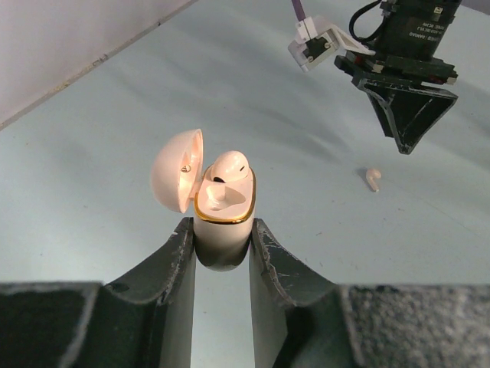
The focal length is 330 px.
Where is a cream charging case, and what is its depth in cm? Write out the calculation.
Location: (183, 185)
Edge pixels: (171, 138), (246, 245)
Size in pixels = sqrt((246 - 171)^2 + (245 - 138)^2) = 131 px
True size: about 5.0 cm
Depth = focal length * true size / size in pixels = 330 * 5.0 / 131 = 12.6 cm
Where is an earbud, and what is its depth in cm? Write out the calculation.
Location: (230, 168)
Edge pixels: (212, 166), (249, 166)
Size in pixels = 249 - 212 = 37 px
True size: about 1.6 cm
Depth = focal length * true size / size in pixels = 330 * 1.6 / 37 = 14.3 cm
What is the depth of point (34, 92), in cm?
53.9
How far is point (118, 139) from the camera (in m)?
0.48
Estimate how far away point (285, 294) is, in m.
0.07
